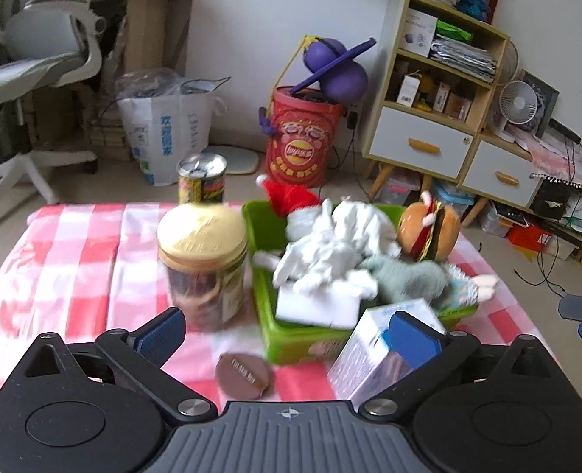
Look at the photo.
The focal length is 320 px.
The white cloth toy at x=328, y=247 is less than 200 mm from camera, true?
No

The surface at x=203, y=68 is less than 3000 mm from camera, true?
Yes

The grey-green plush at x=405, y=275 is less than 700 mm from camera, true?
Yes

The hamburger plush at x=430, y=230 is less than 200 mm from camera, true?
No

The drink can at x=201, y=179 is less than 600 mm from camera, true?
Yes

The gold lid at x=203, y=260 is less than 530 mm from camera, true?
Yes

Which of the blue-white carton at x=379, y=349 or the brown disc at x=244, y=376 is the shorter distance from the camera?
The blue-white carton

